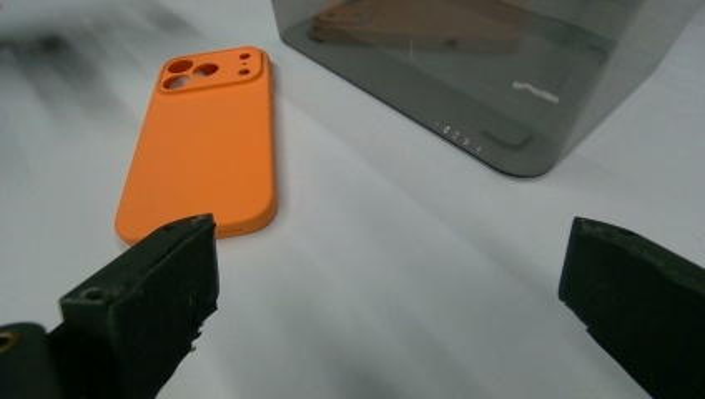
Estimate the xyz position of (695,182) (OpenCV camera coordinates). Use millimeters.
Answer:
(163, -8, 170)

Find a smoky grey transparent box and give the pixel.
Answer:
(489, 67)

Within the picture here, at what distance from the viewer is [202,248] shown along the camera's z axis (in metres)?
0.072

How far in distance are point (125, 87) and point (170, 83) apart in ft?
0.155

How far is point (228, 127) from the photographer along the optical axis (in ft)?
0.660

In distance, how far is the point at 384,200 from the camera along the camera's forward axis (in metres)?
0.177

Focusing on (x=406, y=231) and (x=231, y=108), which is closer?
(x=406, y=231)

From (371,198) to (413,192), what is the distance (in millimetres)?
21

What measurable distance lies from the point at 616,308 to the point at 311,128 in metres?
0.172

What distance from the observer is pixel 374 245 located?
0.161m

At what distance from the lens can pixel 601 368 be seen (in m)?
0.124

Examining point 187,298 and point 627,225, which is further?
point 627,225

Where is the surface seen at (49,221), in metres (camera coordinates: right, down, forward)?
(-0.155, 0.012, 0.184)

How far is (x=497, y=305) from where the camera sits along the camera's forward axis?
140mm

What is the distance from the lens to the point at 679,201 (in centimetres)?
16.4

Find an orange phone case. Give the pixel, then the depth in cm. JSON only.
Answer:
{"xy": [203, 140], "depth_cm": 19.6}

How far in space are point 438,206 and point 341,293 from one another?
0.202 feet

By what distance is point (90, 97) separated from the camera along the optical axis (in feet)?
0.825

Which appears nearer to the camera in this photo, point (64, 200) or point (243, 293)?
point (243, 293)
